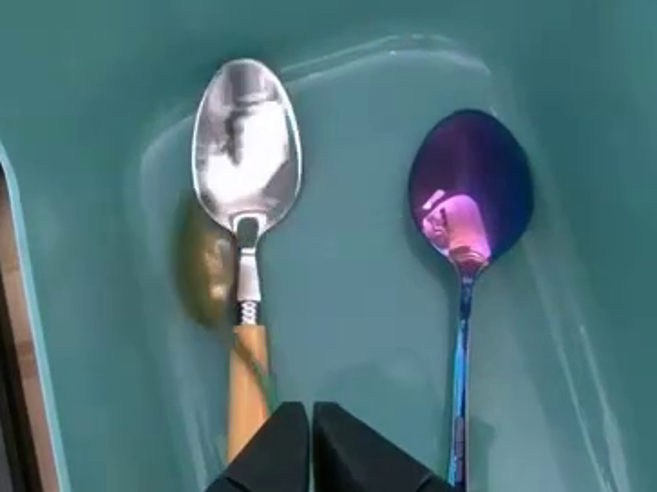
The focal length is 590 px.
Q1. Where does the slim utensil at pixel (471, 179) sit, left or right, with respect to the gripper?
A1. Right, I think.

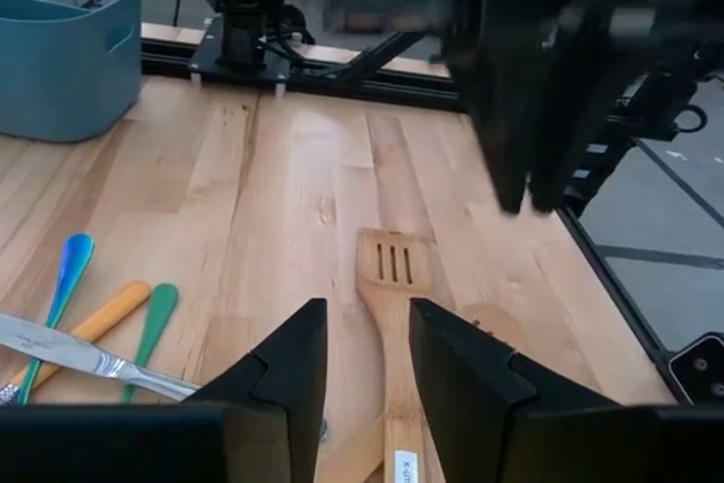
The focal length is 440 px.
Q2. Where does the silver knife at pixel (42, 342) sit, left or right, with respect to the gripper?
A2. Left, I think.

